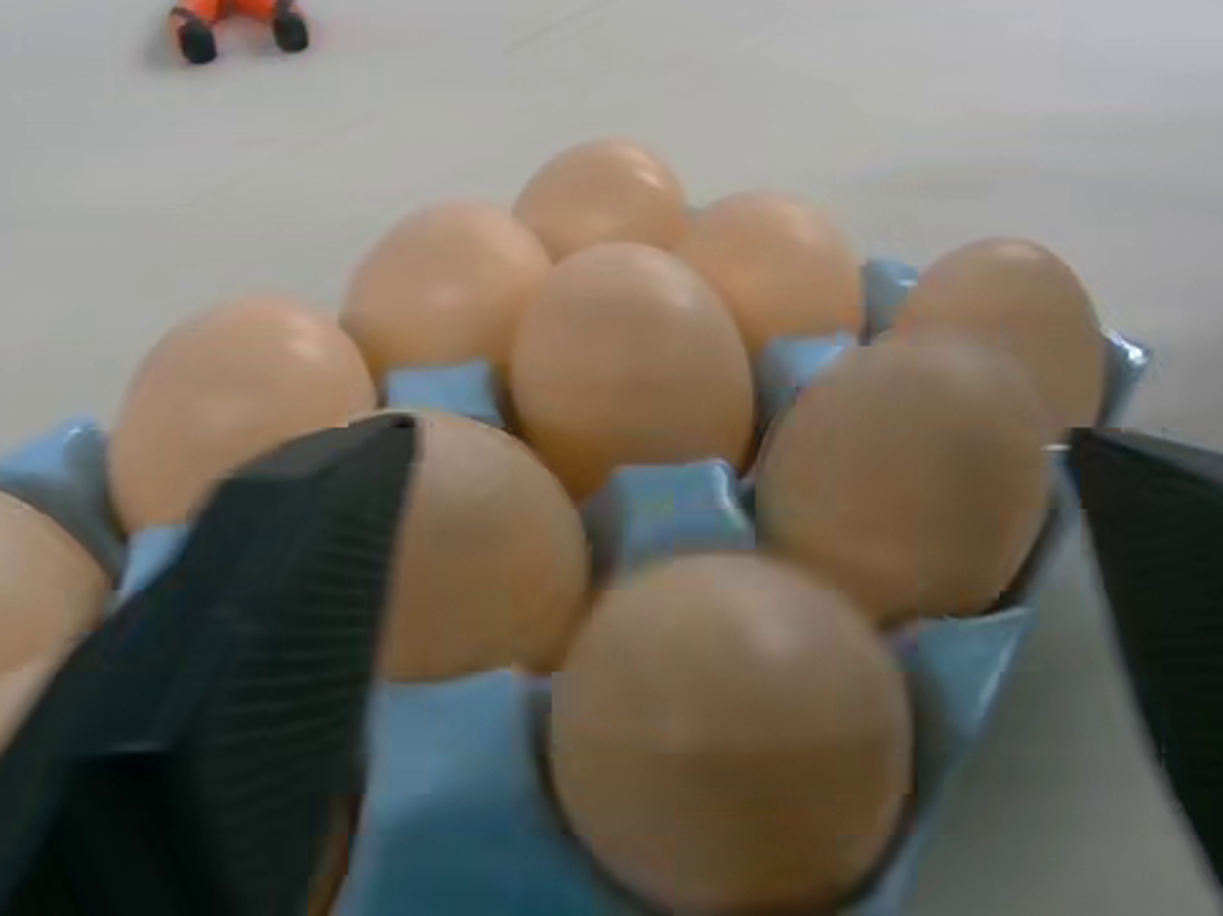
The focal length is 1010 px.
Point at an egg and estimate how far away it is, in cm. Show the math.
Location: (725, 731)
Edge pixels: (545, 734), (914, 734)
Span in pixels = 914 - 545 = 369 px
Physical span ≈ 4.0 cm
Distance = focal length * physical span / span in pixels = 1010 * 4.0 / 369 = 10.9 cm
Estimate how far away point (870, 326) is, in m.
0.192
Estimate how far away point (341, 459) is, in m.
0.084
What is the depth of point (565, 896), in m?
0.102
